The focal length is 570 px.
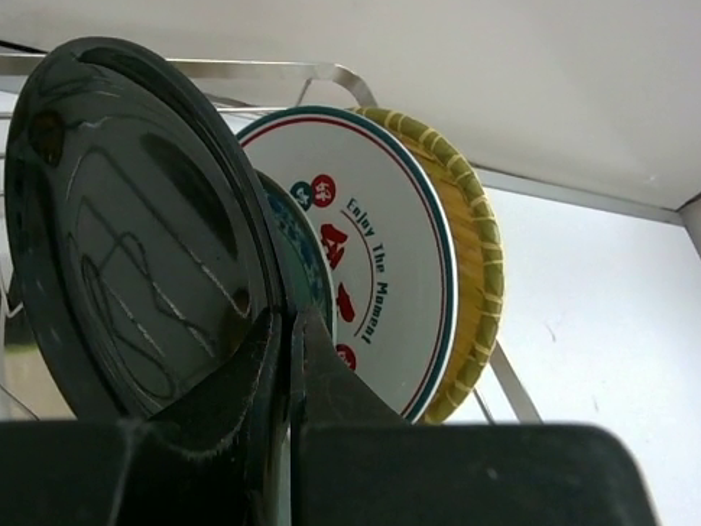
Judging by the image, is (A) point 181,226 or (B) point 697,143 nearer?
(A) point 181,226

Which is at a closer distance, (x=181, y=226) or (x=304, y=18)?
(x=181, y=226)

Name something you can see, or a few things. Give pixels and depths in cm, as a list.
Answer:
- yellow-green rimmed plate (471,256): 25.4 cm
- teal-patterned plate (305,256): 23.7 cm
- dark glossy round plate (129,270): 18.3 cm

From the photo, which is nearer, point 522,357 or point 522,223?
point 522,357

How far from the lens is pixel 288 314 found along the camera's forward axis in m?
0.135

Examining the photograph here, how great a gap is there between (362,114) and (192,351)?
0.158 meters

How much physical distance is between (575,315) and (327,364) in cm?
49.1

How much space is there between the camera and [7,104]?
0.359 meters

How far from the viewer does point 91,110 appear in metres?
0.168

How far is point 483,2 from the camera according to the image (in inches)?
17.07

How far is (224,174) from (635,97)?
0.548m

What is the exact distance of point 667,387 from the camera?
0.560 meters

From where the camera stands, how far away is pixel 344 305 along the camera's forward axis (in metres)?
0.276

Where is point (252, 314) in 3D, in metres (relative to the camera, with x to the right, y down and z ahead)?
(-0.028, 0.015, 0.161)

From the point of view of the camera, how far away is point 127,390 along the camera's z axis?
19.6 cm

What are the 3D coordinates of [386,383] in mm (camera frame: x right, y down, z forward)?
(16, 53, 256)

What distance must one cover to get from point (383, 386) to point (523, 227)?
1.183 ft

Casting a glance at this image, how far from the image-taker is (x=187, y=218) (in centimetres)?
16.5
